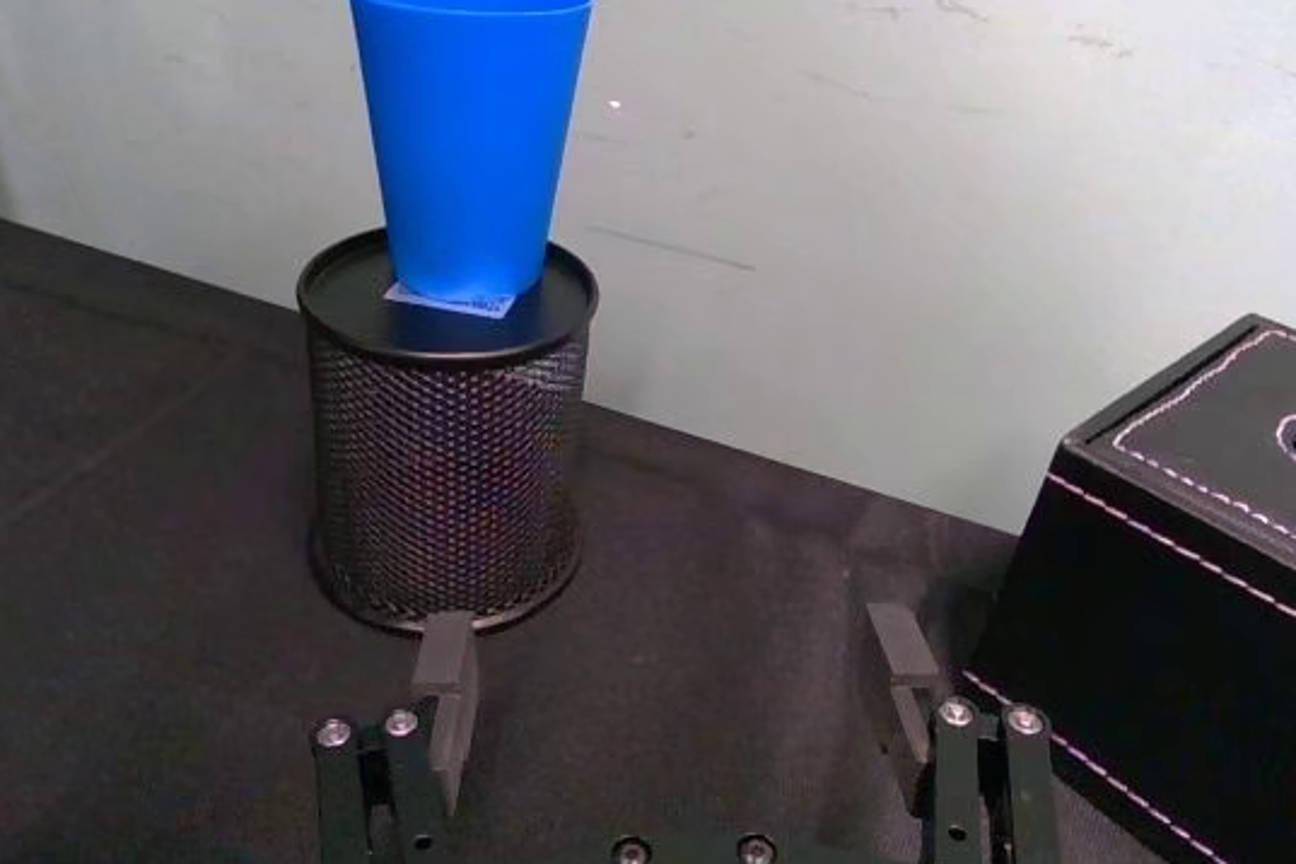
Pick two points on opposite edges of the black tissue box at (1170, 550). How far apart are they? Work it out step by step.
Real size ≈ 12.6 cm
Edge pixels: (1170, 368), (1170, 862)
Apparent size = 862 − 368 = 494 px
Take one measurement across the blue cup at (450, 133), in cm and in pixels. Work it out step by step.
Real size ≈ 5.0 cm
Edge pixels: (372, 133), (565, 133)
Apparent size = 565 − 372 = 193 px
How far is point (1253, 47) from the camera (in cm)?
45.8
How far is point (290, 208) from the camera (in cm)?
78.1
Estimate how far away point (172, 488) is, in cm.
32.6
